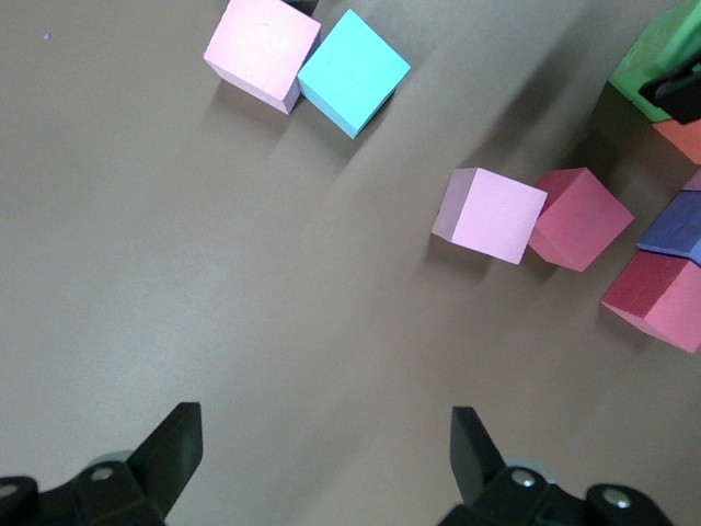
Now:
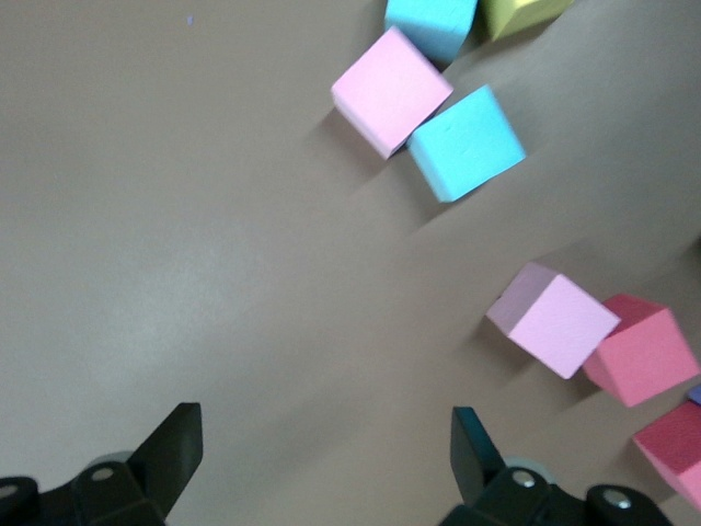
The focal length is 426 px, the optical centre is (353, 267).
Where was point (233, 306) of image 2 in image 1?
[193, 304]
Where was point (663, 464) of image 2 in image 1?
[630, 314]
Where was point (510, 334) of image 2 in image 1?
[453, 239]
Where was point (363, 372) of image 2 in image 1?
[336, 325]
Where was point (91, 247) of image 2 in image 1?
[34, 293]
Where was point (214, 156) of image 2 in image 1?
[121, 165]
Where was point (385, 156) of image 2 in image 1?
[283, 110]
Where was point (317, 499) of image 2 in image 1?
[335, 456]
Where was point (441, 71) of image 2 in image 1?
[309, 12]
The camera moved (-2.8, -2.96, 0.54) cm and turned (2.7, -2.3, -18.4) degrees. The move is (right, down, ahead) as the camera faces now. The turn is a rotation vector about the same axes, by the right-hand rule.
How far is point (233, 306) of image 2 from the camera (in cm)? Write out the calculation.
Same point in image 1: (193, 304)
Lens distortion: small
Without the rotation = (193, 304) rotated by (-2.7, 2.3, 18.4) degrees = (205, 274)
Shift in y = 274 - 306 = -32 px
Pixels from centre = 274 - 267 = 7 px
Depth = (focal length * move down - pixels from centre * move ahead) / shift = (426 * (-2.96) - 7 * 0.54) / (-32) = (-1260.96 - 3.78) / (-32) = -1264.74 / (-32) = 39.5 cm
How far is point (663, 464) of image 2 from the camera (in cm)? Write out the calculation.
Same point in image 1: (630, 314)
Lens distortion: small
Without the rotation = (630, 314) rotated by (-2.7, 2.3, 18.4) degrees = (624, 427)
Shift in x = 624 - 663 = -39 px
Pixels from centre = 624 - 353 = 271 px
Depth = (focal length * move right - pixels from centre * move ahead) / shift = (426 * (-2.8) - 271 * 0.54) / (-39) = (-1192.8 - 146.34) / (-39) = -1339.14 / (-39) = 34.3 cm
